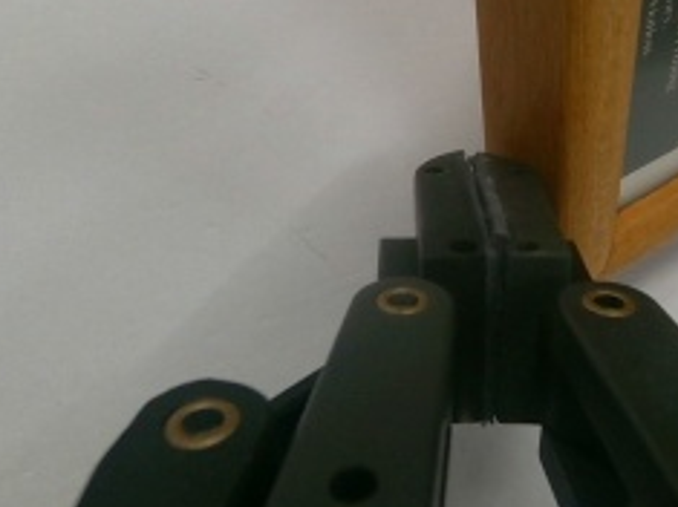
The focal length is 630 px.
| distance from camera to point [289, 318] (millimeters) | 116 |
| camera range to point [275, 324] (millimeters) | 115 |
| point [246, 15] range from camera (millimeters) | 144 |
